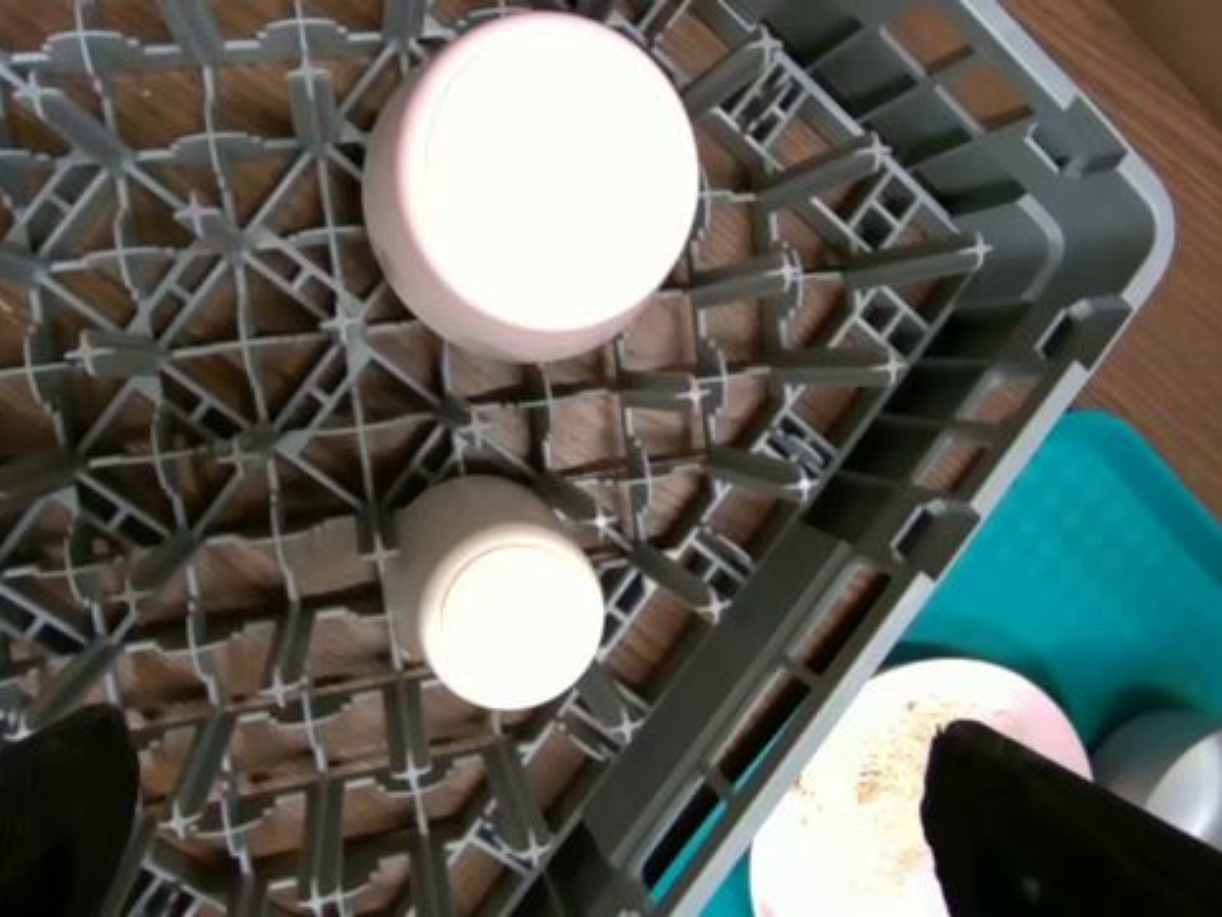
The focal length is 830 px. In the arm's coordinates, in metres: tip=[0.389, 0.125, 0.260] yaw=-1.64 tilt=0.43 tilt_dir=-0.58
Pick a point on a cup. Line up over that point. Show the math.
Cup: at (500, 599)
Going straight down, the gripper lands at: (400, 491)
Error right in the picture ≈ 0.022 m
Error up in the picture ≈ -0.019 m
Picture right, in the arm's axes = (cos(yaw), sin(yaw)) = (cos(-1.64), sin(-1.64)) = (-0.069, -0.998)
Picture up, in the arm's axes = (-sin(yaw), cos(yaw)) = (0.998, -0.069)
Move = error right * picture right + error up * picture up = 0.022 * (-0.069, -0.998) + (-0.019) * (0.998, -0.069) = (-0.020, -0.021) m
New position = tip + move = (0.389, 0.125) + (-0.020, -0.021) = (0.369, 0.104) m
Distance to move = sqrt((-0.020)^2 + (-0.021)^2) = 0.029 m
Lined up already (within 0.02 m)? 0.029 >= 0.02, so no
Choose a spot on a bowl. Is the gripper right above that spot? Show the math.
Bowl: at (533, 174)
Going straight down, the gripper lands at: (400, 491)
Error right in the picture ≈ 0.037 m
Error up in the picture ≈ 0.108 m
Picture right, in the arm's axes = (cos(yaw), sin(yaw)) = (cos(-1.64), sin(-1.64)) = (-0.069, -0.998)
Picture up, in the arm's axes = (-sin(yaw), cos(yaw)) = (0.998, -0.069)
Move = error right * picture right + error up * picture up = 0.037 * (-0.069, -0.998) + 0.108 * (0.998, -0.069) = (0.105, -0.044) m
New position = tip + move = (0.389, 0.125) + (0.105, -0.044) = (0.494, 0.081) m
Distance to move = sqrt(0.105^2 + (-0.044)^2) = 0.114 m
Lined up (within 0.02 m)? 0.114 >= 0.02, so no
